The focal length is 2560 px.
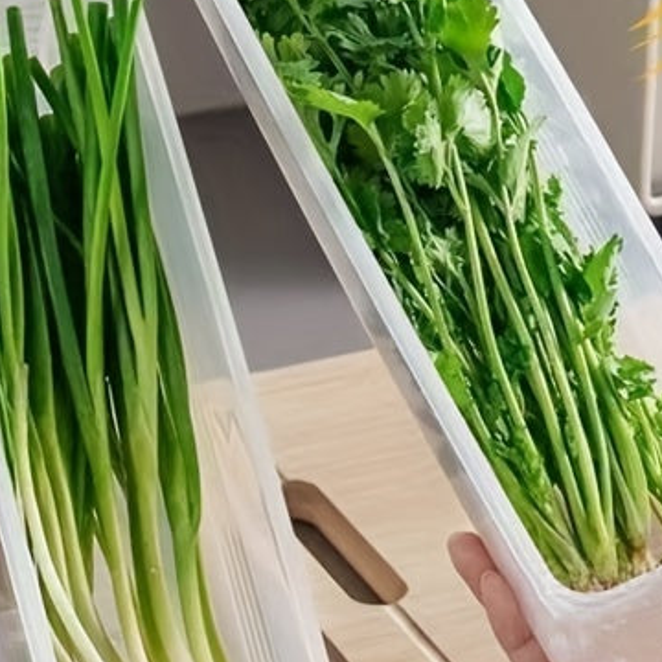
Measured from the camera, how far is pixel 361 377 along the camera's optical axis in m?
1.39

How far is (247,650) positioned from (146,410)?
0.11 m

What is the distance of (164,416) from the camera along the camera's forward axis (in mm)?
1058

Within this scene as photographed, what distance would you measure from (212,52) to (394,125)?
64 cm

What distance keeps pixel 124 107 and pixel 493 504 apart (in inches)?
9.4

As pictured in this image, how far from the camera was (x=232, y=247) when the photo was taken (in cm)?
156

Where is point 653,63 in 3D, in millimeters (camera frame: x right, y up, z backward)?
(184, 153, -1460)

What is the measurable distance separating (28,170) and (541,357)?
0.75ft

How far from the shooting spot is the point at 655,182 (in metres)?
1.50

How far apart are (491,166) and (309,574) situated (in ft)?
0.89

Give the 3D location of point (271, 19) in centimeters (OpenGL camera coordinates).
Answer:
(-3, 13, -108)

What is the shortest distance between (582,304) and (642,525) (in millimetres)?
102

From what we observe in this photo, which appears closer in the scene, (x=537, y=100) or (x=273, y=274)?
(x=537, y=100)

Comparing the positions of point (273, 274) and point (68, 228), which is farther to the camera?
point (273, 274)

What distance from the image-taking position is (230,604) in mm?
1054

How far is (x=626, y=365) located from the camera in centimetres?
105

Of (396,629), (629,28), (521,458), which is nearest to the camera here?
(521,458)

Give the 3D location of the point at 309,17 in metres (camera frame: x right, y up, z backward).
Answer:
(-0.01, 0.13, -1.07)

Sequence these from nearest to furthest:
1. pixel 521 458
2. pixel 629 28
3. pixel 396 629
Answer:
1. pixel 521 458
2. pixel 396 629
3. pixel 629 28

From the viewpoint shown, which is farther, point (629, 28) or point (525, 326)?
point (629, 28)

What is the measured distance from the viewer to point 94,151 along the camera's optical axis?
3.49 feet

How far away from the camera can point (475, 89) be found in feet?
3.48

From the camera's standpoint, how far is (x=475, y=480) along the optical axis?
0.98m
